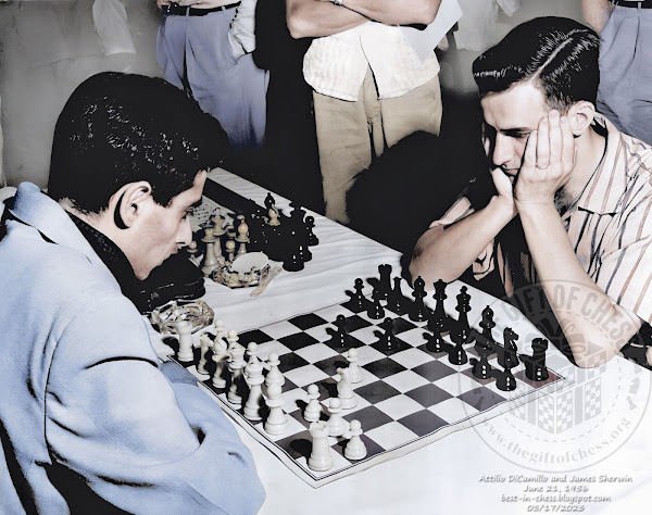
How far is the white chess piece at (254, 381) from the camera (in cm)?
184.7
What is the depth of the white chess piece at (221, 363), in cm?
199.5
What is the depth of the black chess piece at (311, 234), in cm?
277.7
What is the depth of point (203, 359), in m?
2.068
